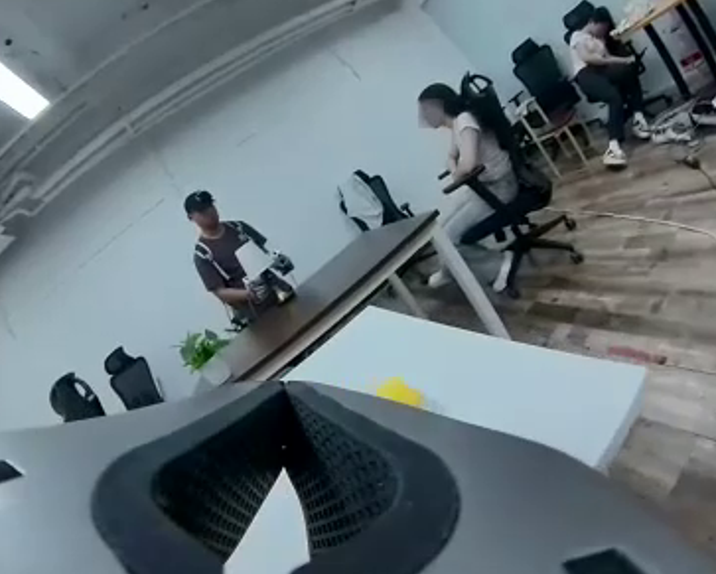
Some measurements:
Q1. At what distance from the camera does the surface at (472, 71) appear? Measure in m. Roughly is fine.
A1. Roughly 3.3 m from the viewpoint.

Q2. Does the surface at (121, 113) fall at a range of less than 4.2 m from the camera?
A2. Yep.

Q3. please estimate depth for the surface at (359, 117)
Measure in m. Roughly is fine.
A3. Roughly 3.1 m.

Q4. Tell me the distance between the surface at (273, 223) and the surface at (407, 107). Measure in m. Roughly is fine.
A4. Roughly 2.1 m.

Q5. For this image, is the surface at (407, 107) less than 1 m away from the camera?
A5. Nope.

